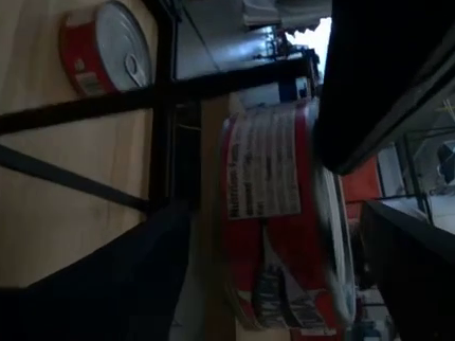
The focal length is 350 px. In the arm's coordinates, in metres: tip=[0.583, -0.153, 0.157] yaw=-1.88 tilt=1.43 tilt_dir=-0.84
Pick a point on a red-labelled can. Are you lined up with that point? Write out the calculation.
Red-labelled can: at (283, 214)
Spot straight below the gripper: (275, 210)
Error right in the image: about -0.013 m, after correcting for the viewing angle (in raw pixels, the point is right of the landing spot)
Error up in the image: about -0.008 m
Image right, in the arm's axes = (cos(yaw), sin(yaw)) = (cos(-1.88), sin(-1.88)) = (-0.304, -0.953)
Image up, in the arm's axes = (-sin(yaw), cos(yaw)) = (0.953, -0.304)
Move = error right * image right + error up * image up = -0.013 * (-0.304, -0.953) + (-0.008) * (0.953, -0.304) = (-0.004, 0.015) m
Target = tip + move = (0.583, -0.153) + (-0.004, 0.015) = (0.579, -0.138) m
Distance to move = sqrt((-0.004)^2 + 0.015^2) = 0.016 m
Lined up (within 0.02 m)? 0.016 < 0.02, so yes
